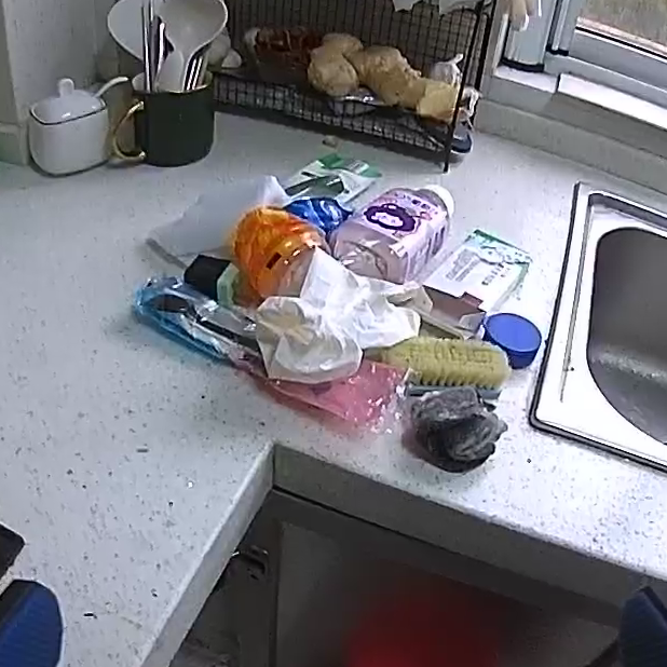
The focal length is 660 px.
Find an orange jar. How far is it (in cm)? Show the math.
Location: (273, 239)
Endpoints: (248, 286), (294, 215)
Apparent span = sqrt((294 - 248)**2 + (286 - 215)**2) = 85 px
Physical span ~ 6.2 cm
Depth = focal length * physical span / apparent span = 660 * 6.2 / 85 = 48.1 cm
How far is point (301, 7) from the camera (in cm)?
68.5
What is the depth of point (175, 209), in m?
0.588
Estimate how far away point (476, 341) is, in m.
0.459
